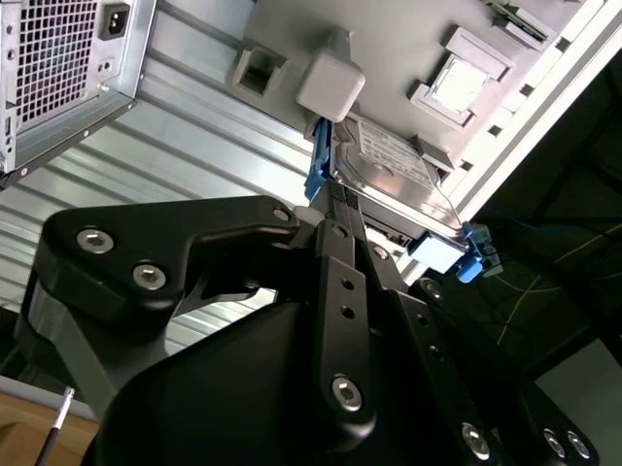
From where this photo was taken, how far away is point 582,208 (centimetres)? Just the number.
126

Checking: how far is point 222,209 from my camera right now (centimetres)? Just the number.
10

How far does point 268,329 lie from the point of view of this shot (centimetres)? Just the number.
8

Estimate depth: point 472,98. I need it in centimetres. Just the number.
31

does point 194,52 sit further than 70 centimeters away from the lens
no

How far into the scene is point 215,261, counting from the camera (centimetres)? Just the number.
10

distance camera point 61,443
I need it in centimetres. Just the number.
90

